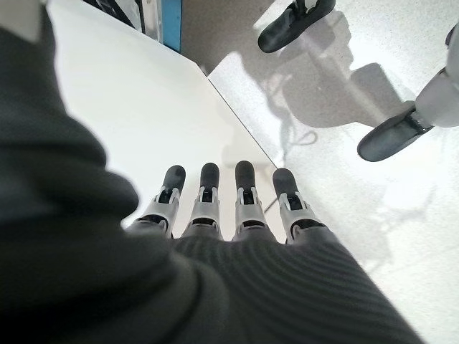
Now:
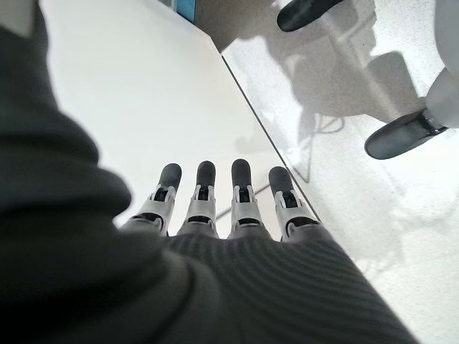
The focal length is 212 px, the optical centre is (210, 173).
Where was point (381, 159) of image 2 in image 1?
[375, 161]
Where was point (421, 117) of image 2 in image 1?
[408, 118]
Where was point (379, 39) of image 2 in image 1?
[355, 50]
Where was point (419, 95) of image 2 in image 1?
[400, 98]
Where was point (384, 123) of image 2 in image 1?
[373, 127]
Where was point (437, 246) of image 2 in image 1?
[443, 240]
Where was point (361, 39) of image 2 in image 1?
[339, 52]
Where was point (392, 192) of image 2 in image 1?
[391, 192]
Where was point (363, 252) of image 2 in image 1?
[374, 255]
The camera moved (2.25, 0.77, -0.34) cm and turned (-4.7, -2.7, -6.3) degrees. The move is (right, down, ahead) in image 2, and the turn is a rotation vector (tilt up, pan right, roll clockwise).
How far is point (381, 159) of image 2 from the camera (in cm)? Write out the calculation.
Same point in image 1: (375, 161)
Lens distortion: small
With the camera's turn undone = (375, 161) rotated by (4.7, 2.7, 6.3) degrees = (394, 162)
Parallax in x = 394 − 381 = 13 px
Pixels from centre = 394 − 210 = 184 px
Depth = (focal length × move right − pixels from centre × move ahead) / parallax = (212 × 2.25 − 184 × (-0.34)) / 13 = (477 − (-62.56)) / 13 = 539.56 / 13 = 41.5 cm
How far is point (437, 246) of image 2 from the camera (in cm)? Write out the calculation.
Same point in image 1: (443, 240)
Lens distortion: too large to triangulate
Estimated depth ≈ 38.5 cm
